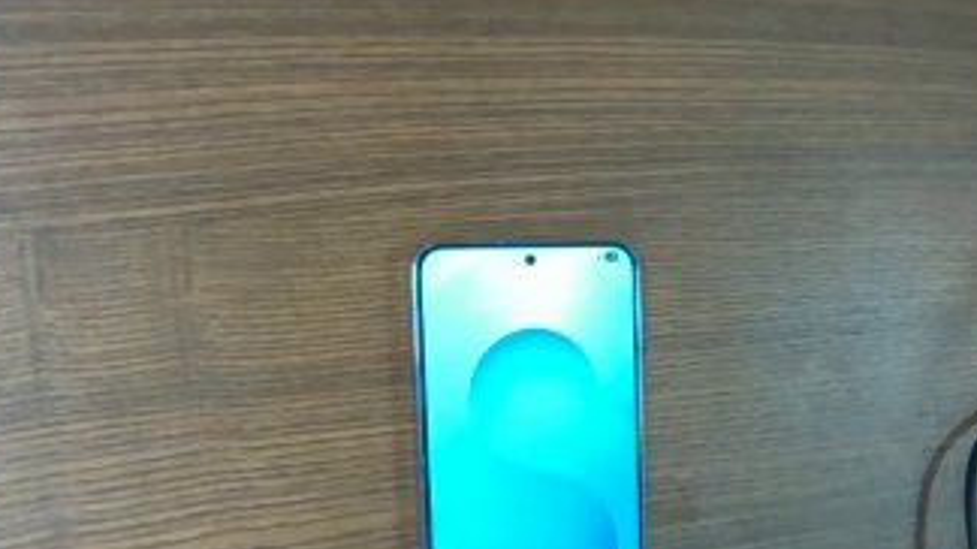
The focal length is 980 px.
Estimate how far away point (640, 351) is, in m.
0.315
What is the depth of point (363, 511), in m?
0.289
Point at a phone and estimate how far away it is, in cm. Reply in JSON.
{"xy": [529, 324], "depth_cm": 29.5}
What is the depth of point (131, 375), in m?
0.265
